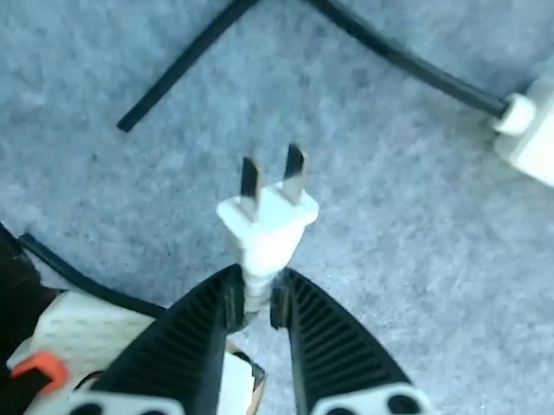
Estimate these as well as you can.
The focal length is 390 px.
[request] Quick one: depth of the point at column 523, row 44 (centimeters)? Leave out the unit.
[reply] 12.2
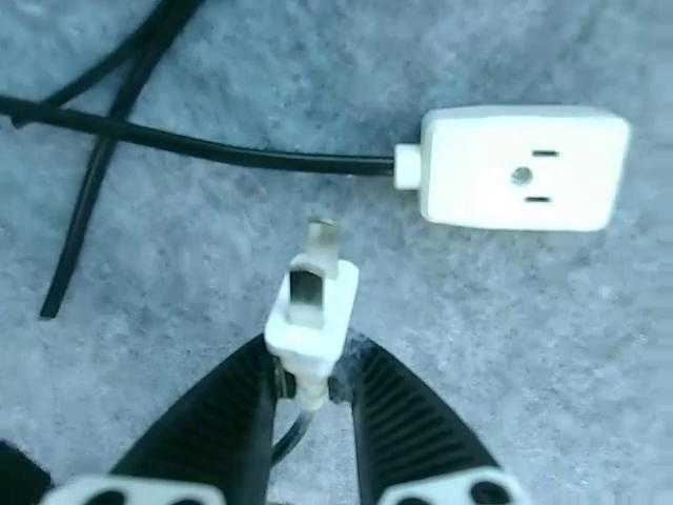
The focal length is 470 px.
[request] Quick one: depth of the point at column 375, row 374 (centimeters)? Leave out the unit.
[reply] 10.9
